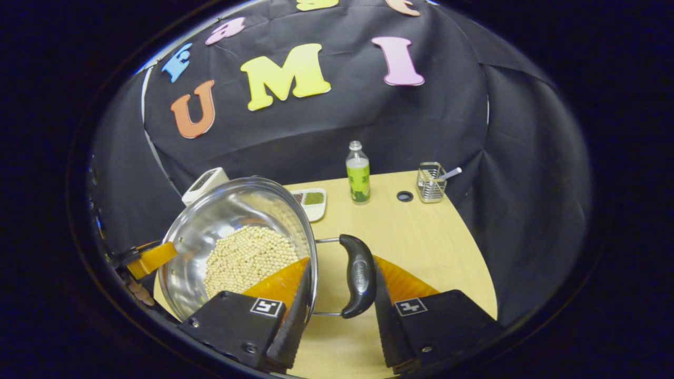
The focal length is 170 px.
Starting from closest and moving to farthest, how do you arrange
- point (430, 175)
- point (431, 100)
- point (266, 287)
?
point (266, 287) < point (430, 175) < point (431, 100)

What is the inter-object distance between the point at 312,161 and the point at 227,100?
20.95 inches

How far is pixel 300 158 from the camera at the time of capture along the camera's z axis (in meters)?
0.72

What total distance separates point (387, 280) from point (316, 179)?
0.72m

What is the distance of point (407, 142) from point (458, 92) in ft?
1.32

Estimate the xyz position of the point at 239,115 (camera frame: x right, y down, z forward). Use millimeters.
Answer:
(-433, -391, 574)

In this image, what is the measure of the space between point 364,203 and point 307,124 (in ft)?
1.40

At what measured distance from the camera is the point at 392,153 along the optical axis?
71.0 cm

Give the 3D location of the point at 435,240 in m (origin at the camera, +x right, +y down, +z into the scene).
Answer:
(0.249, 0.138, 0.367)

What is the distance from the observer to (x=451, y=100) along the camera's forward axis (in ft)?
1.69

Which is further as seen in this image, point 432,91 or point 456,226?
point 432,91

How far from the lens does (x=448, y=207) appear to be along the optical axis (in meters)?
0.45

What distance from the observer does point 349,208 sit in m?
0.52

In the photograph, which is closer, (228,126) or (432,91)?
(432,91)

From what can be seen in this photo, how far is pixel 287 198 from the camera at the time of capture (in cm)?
18.2

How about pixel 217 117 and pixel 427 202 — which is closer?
pixel 427 202

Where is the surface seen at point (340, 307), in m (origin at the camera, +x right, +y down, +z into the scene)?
(0.006, 0.264, 0.271)

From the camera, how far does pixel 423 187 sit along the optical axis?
472 mm

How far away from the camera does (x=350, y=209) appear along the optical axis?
51.6 cm

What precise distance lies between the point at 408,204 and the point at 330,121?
18.33 inches

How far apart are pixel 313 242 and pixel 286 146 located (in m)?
0.65

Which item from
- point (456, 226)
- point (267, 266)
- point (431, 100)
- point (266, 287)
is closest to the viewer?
point (266, 287)

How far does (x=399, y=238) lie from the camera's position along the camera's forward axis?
40.0 cm
